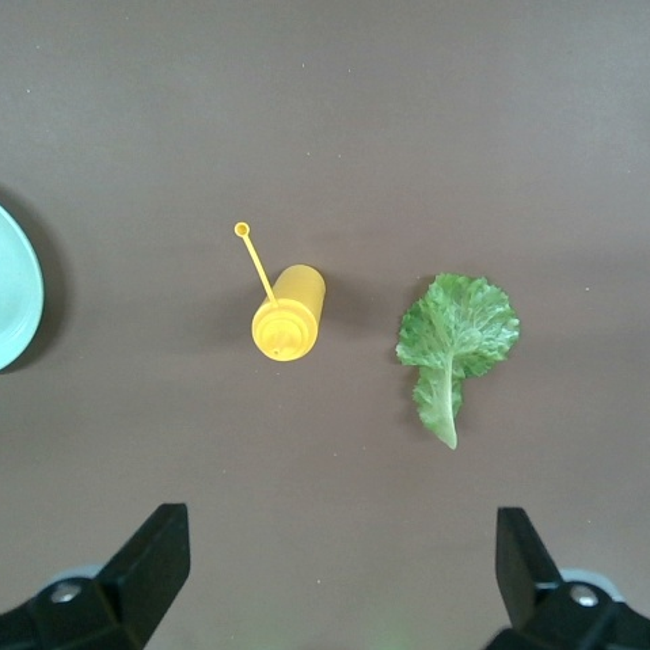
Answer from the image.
What three-part shift, in the hand's frame, reaches the lettuce in metres?
right by 0.092 m / up by 0.018 m / forward by 0.352 m
lateral offset of the yellow squeeze bottle from the gripper fingers in metres?
left by 0.053 m
To aim the TCP right at the yellow squeeze bottle, is that up or down in the image?
up
